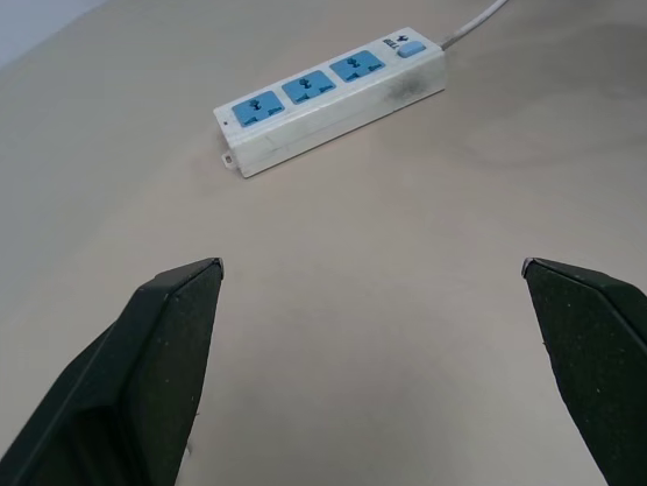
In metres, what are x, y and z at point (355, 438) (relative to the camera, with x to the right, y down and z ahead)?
(0.014, 0.084, 0.196)

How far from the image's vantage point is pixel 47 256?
1.055ft

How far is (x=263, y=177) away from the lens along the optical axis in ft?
1.08

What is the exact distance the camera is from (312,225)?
287 mm

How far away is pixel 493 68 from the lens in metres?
0.36

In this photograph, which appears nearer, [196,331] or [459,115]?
[196,331]

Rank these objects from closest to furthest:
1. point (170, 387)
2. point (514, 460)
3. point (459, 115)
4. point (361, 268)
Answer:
1. point (170, 387)
2. point (514, 460)
3. point (361, 268)
4. point (459, 115)

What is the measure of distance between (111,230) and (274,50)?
0.24m

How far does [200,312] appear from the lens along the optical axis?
8.9 cm

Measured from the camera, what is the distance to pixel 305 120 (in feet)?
1.05

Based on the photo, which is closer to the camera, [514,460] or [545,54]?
[514,460]

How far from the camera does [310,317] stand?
0.24 meters

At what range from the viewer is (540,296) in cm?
9.7

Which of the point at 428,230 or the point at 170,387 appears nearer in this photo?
the point at 170,387

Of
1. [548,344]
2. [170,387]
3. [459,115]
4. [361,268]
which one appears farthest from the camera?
[459,115]

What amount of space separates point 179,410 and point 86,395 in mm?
20

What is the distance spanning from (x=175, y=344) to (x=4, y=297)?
0.975ft

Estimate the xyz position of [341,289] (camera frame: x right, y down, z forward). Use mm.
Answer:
(10, 26, 251)

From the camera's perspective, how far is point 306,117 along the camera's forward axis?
31.9cm

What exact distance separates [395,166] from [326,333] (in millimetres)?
131

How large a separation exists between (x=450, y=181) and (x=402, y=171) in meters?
0.03

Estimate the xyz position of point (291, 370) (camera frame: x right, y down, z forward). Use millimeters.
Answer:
(-15, 61, 222)

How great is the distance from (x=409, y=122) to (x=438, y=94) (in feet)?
0.13
